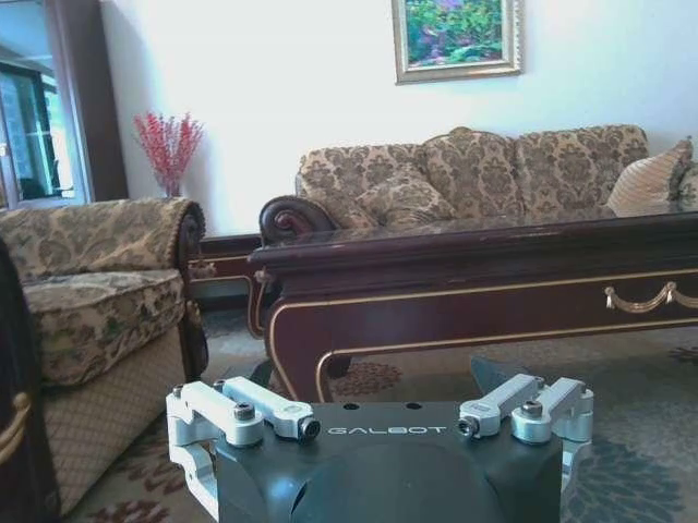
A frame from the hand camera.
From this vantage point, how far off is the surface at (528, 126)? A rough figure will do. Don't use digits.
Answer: nine feet
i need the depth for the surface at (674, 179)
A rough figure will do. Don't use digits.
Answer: seven feet
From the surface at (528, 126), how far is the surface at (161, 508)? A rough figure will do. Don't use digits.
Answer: nine feet
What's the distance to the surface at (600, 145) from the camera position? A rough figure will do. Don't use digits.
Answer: eight feet
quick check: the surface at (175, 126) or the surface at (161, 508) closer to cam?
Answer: the surface at (161, 508)
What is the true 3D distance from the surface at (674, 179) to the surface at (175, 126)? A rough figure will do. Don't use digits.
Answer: nine feet
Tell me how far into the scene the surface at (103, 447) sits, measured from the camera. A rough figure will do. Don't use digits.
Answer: three feet
